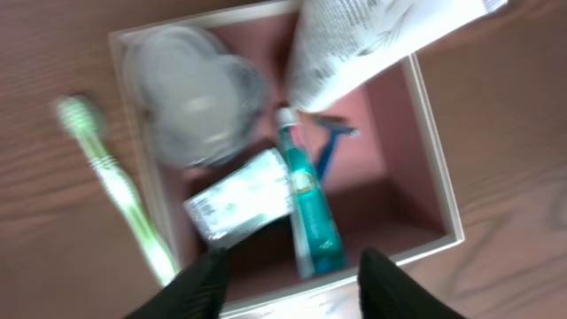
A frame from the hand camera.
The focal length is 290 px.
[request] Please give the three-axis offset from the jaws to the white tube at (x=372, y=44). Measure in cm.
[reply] right: 3.8; up: 6.3; forward: 6.0
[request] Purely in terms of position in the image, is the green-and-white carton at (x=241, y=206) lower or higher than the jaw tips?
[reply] higher
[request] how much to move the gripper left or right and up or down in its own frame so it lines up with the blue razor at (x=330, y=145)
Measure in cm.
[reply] right: 4.3; down: 3.9
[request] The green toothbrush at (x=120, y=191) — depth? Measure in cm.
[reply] 25.6
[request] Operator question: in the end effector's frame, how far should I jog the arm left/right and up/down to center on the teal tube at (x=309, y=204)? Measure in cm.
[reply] right: 1.9; down: 5.8
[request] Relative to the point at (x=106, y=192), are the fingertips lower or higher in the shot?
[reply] lower
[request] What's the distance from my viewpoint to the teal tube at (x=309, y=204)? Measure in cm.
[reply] 22.6
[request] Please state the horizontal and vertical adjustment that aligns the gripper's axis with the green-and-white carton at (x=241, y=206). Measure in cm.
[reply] left: 3.7; down: 7.1
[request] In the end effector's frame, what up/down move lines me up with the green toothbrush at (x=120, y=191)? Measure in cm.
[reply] down: 6.6
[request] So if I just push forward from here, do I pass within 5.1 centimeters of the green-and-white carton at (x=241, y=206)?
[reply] no
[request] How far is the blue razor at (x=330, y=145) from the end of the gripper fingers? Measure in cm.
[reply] 19.7
